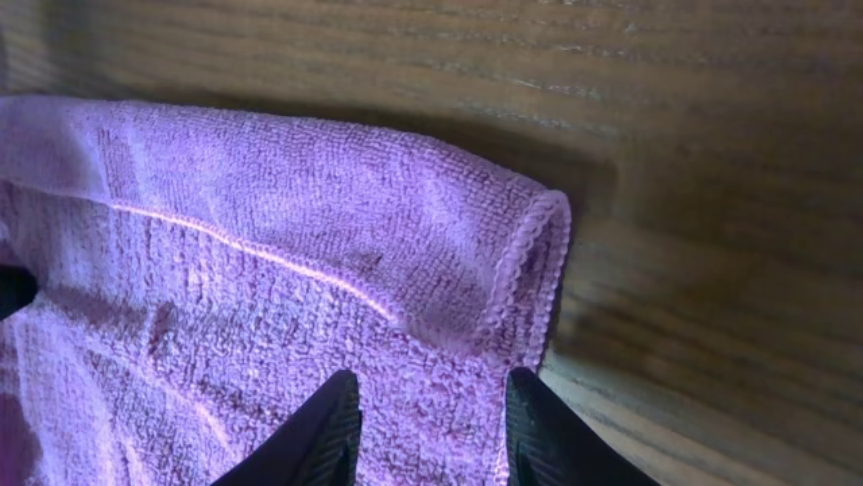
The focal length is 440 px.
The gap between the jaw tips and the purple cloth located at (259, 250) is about 77 millimeters.
